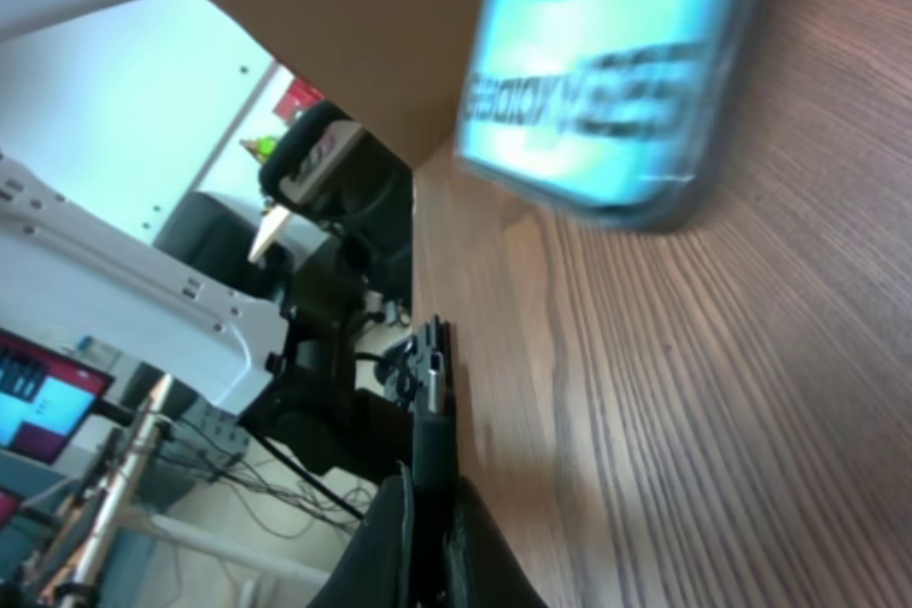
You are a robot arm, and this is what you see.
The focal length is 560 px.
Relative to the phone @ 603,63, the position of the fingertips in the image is lower.
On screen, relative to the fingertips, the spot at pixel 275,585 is lower.
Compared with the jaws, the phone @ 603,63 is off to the right.
